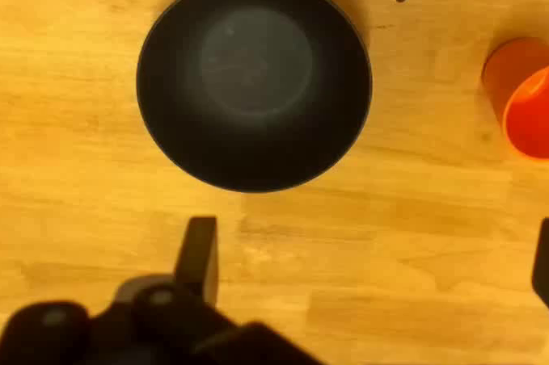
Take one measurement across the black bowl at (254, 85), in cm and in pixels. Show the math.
True span ≈ 17.5 cm
Edge pixels: (136, 83), (371, 83)
Span in pixels = 371 - 136 = 235 px
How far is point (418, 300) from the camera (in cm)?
63.1
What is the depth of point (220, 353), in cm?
9.1
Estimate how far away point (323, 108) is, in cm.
49.1
